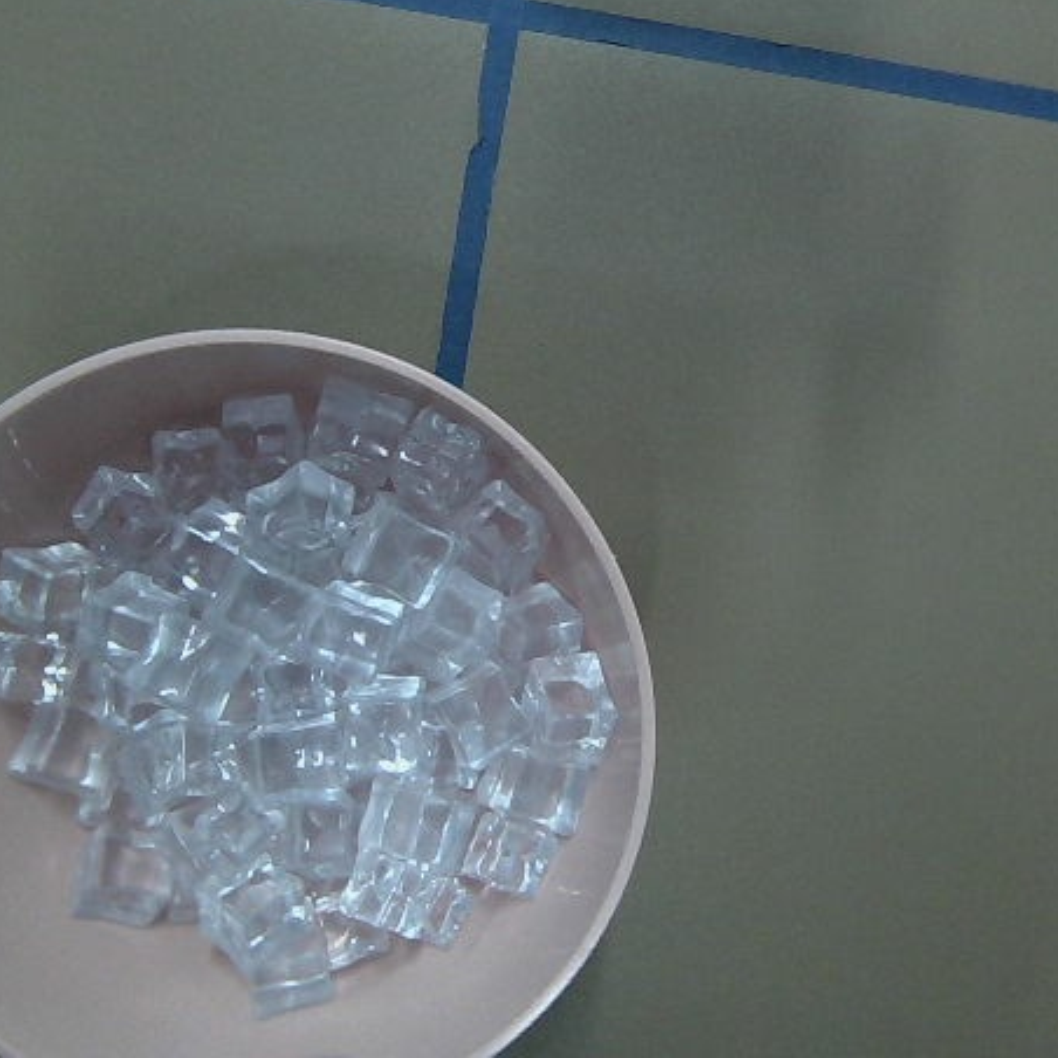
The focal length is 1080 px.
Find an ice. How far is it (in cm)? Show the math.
Position in the image: (40, 588)
Endpoints: (33, 633), (51, 545)
Span in pixels = √((51 − 33)² + (633 − 545)²) = 90 px
Real span ≈ 2.5 cm
Distance = focal length × real span / span in pixels = 1080 × 2.5 / 90 = 30.0 cm
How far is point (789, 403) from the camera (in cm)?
36.8
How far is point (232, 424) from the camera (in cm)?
31.6
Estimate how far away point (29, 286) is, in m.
0.357
